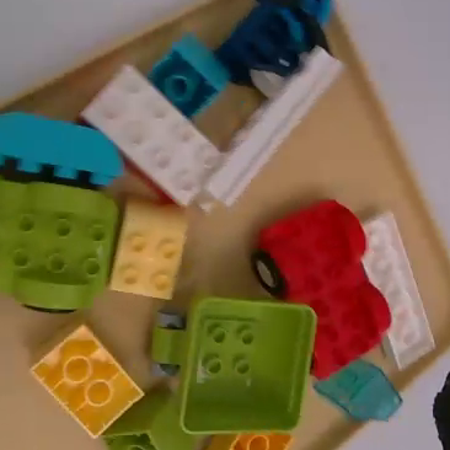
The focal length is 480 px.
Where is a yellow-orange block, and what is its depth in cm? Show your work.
Position in the image: (87, 380)
Edges: (55, 345), (119, 416)
Span in the image = √((119 - 55)² + (416 - 345)²) = 96 px
Physical span ≈ 4.9 cm
Depth = focal length · physical span / span in the image = 480 · 4.9 / 96 = 24.5 cm
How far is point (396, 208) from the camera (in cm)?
31.3
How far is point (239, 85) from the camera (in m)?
0.276
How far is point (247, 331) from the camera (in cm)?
25.2
